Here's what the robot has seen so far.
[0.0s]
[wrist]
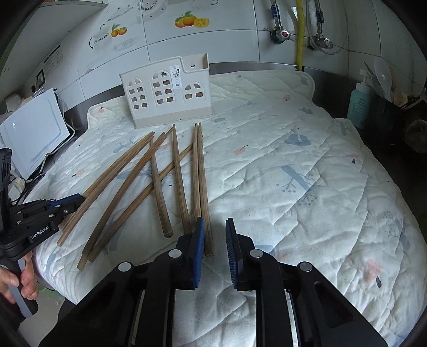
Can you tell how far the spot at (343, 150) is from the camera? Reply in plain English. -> 195 mm from the camera.
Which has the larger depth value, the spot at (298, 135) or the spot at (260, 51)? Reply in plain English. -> The farther one is the spot at (260, 51).
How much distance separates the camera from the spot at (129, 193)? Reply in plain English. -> I'd say 182 mm.
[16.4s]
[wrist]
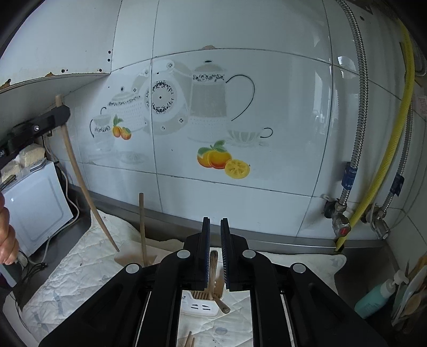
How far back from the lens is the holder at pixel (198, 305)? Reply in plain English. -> 225 mm from the camera.
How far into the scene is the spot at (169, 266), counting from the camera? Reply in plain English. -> I'd estimate 68 mm.
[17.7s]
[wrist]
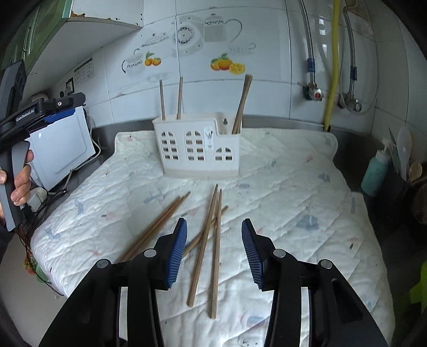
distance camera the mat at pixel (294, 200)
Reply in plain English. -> About 302 mm from the camera.
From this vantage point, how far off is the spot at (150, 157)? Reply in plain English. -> Estimated at 500 mm.
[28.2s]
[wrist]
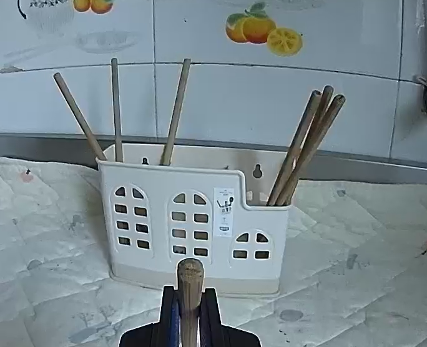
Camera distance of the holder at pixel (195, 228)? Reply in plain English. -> Around 370 mm.
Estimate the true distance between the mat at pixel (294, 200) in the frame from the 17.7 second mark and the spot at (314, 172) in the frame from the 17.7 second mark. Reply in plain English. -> 143 mm or so.
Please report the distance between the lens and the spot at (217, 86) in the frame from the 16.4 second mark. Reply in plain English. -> Roughly 240 mm.
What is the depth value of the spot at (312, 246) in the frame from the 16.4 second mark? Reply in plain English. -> Somewhere near 302 mm.
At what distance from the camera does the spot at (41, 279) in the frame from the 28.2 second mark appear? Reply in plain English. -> It's roughly 401 mm from the lens.
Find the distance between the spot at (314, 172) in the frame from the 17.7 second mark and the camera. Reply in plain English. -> Approximately 377 mm.
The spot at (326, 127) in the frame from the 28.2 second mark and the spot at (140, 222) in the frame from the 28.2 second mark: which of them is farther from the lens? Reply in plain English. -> My answer is the spot at (140, 222) in the frame from the 28.2 second mark.
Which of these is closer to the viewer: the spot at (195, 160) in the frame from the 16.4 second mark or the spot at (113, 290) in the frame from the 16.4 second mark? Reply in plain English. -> The spot at (113, 290) in the frame from the 16.4 second mark.
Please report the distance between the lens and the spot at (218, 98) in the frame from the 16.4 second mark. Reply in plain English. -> About 250 mm from the camera.
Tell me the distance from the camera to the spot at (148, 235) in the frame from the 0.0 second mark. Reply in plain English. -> Maybe 136 mm.
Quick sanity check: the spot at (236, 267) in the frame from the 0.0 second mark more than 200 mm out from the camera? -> no
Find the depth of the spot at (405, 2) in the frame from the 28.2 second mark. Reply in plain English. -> Estimated at 415 mm.
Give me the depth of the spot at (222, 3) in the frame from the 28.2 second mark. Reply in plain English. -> The depth is 467 mm.
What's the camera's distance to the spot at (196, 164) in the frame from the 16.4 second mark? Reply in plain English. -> Its depth is about 315 mm.
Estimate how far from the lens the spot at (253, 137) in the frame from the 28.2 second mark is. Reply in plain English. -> Looks like 523 mm.
